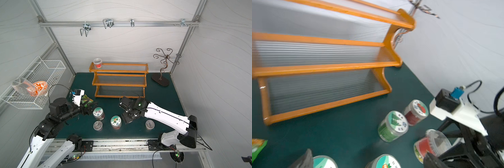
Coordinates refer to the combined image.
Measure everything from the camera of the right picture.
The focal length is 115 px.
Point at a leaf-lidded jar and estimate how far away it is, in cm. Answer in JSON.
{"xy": [393, 126], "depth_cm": 38.4}
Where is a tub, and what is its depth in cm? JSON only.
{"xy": [432, 145], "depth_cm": 26.2}
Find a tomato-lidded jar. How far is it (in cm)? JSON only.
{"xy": [416, 112], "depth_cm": 47.0}
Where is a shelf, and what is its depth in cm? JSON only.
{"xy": [320, 67], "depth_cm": 31.9}
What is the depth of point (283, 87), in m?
0.40
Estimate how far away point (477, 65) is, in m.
0.59
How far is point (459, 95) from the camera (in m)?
0.21
